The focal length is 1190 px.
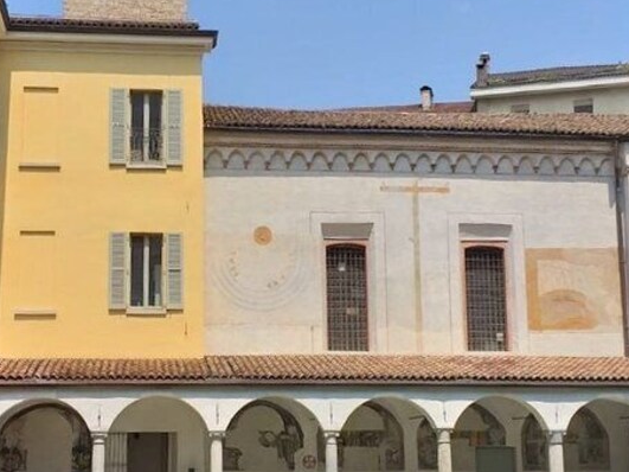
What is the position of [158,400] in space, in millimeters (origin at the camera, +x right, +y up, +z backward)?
(-3463, -3634, -26211)

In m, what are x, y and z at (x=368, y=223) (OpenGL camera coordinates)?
(1.28, 0.29, -28.07)

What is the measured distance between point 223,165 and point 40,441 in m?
7.49

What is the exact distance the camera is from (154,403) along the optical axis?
1032 inches

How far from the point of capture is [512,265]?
93.5ft

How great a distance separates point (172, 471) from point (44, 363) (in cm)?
391

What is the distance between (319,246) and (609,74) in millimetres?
31303

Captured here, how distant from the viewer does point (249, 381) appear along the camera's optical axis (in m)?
24.4

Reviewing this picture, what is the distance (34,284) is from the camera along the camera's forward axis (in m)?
25.8

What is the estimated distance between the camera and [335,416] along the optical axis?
2484 cm

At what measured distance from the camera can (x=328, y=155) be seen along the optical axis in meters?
28.1

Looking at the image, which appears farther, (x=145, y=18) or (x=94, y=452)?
(x=145, y=18)

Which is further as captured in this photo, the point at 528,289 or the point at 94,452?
the point at 528,289

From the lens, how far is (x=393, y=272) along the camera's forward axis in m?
28.0

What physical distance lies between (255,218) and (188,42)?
4.30 metres

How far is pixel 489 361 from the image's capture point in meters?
27.1

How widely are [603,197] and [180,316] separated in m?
10.7

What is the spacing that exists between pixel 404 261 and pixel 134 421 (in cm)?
727

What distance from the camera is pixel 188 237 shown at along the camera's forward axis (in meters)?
26.4

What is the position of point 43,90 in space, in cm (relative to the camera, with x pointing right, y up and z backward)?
(-608, 326, -2652)
